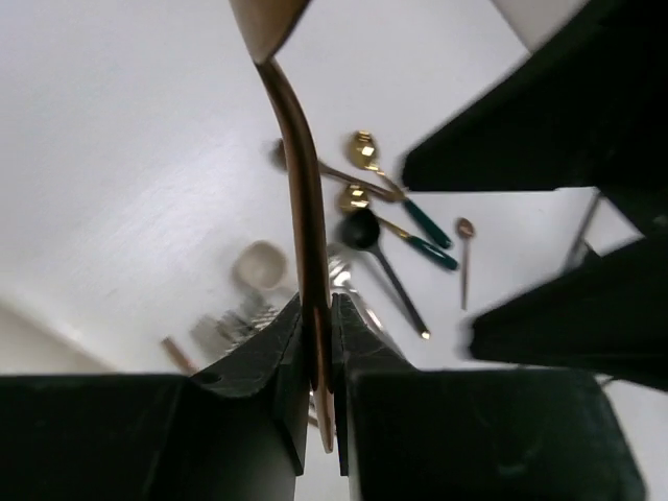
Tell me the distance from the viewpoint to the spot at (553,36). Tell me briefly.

It's 12.3 centimetres away.

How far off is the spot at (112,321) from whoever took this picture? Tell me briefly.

I'd say 34.1 centimetres.

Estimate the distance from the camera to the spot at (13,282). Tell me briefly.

I'd estimate 31.5 centimetres.

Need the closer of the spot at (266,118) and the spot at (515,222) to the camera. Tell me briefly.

The spot at (266,118), by the look of it.

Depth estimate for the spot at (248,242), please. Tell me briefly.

The depth is 40.6 centimetres.

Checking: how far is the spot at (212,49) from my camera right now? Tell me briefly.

About 42.1 centimetres from the camera.

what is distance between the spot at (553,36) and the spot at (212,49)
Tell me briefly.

It comes to 38.6 centimetres.

